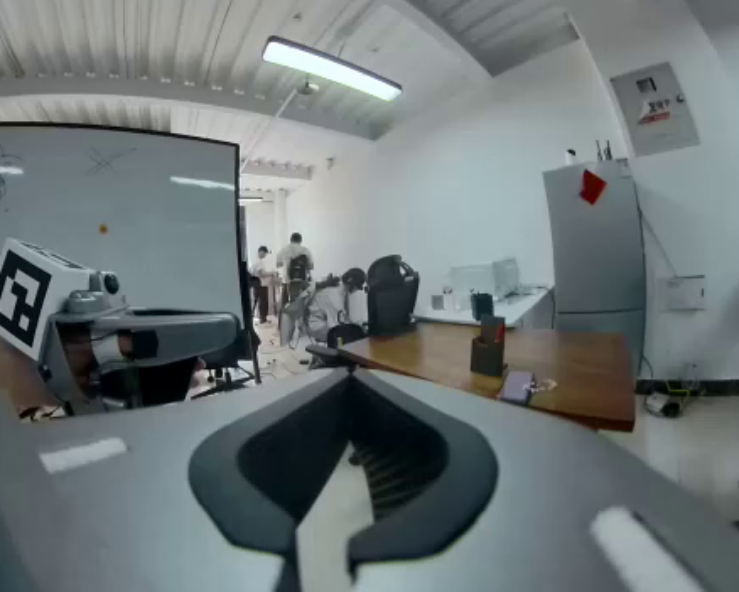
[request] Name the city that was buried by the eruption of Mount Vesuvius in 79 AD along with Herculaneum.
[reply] Pompeii was buried by that eruption.
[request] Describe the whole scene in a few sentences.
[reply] A dark gripper is in the foreground of a white-walled room with a corrugated ceiling and a long ceiling light. A whiteboard stands on the left, and a wooden table with a dark pen holder on it is to the right of centre, near a tall grey refrigerator. Farther back there are a black office chair, a white desk and some people.
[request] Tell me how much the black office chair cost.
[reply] The photo can't show its price.
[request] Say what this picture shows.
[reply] It shows a gripper's view of a bright workroom with a whiteboard, a wooden table, a refrigerator and people in the background.
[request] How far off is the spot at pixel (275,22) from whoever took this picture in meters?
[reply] 1.13 meters
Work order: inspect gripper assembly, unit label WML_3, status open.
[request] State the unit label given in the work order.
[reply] The unit label is WML_3.
